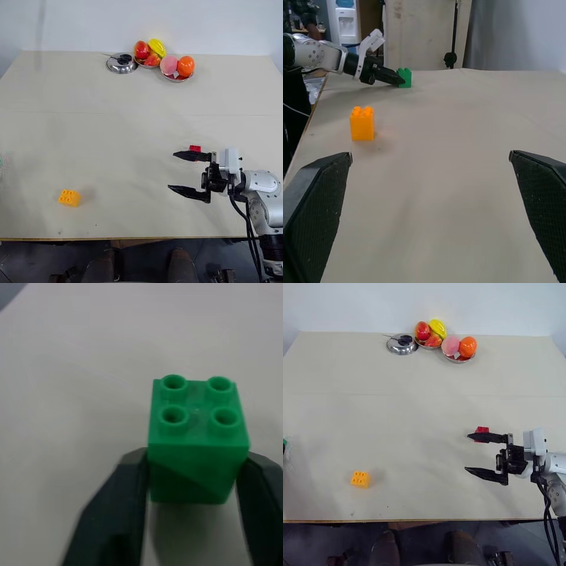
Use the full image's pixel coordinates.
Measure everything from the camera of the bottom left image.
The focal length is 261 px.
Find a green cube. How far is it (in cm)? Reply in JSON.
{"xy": [195, 436], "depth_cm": 8.3}
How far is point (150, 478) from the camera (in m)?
0.095
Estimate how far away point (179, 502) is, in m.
0.099
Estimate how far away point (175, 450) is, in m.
0.083
